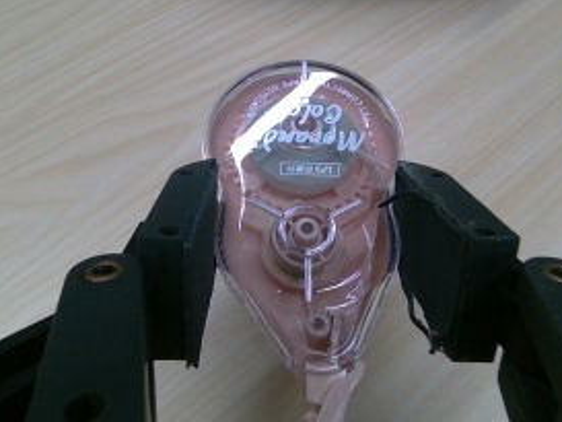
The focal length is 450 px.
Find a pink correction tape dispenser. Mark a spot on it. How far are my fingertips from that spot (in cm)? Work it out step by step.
Where the fingertips would meet: at (307, 204), depth ≈ 11.4 cm
Pink correction tape dispenser: at (303, 128), depth ≈ 9.8 cm
Ahead = object depth - fingertip depth = 9.8 - 11.4 = -1.6 cm
Right of the fingertips ≈ -0.2 cm
Down from the fingertips ≈ -1.8 cm
Total distance = sqrt(ahead^2 + right^2 + down^2) = sqrt((-1.6)^2 + (-0.2)^2 + (-1.8)^2) = 2.4 cm
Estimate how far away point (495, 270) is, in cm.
7.1
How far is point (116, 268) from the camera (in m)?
0.07
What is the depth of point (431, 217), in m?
0.08
